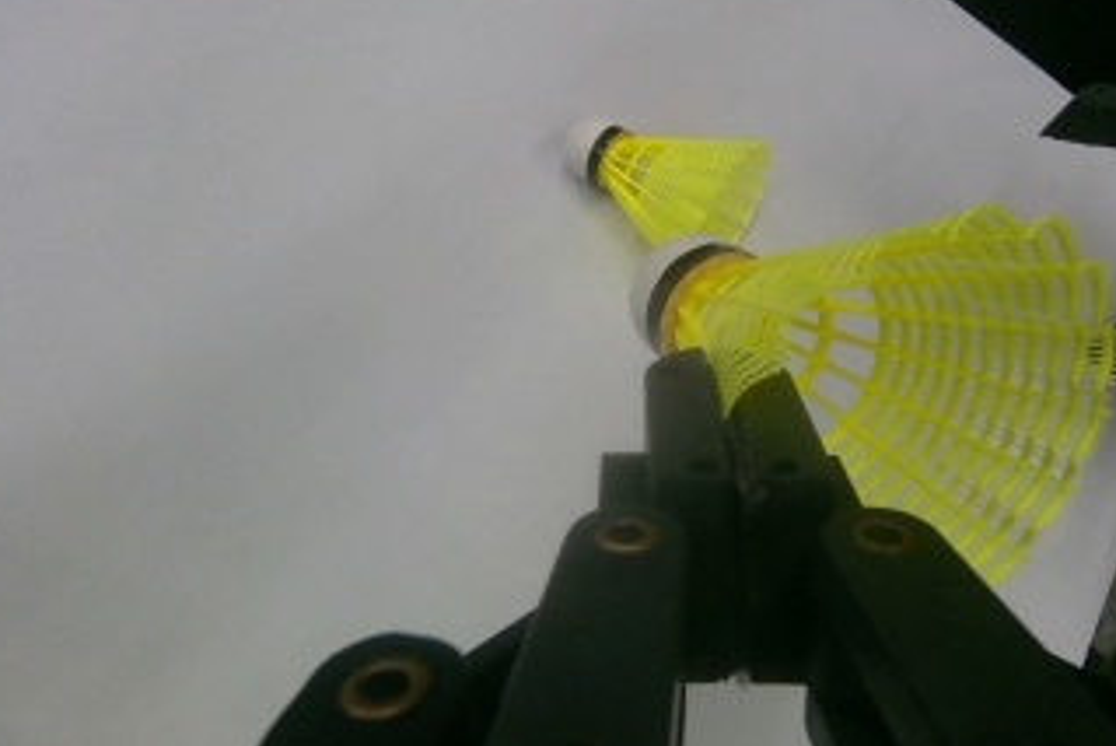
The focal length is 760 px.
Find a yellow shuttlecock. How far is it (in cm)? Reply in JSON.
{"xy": [683, 183], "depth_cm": 28.2}
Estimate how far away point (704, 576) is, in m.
0.079
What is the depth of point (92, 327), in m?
0.244
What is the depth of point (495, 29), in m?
0.350
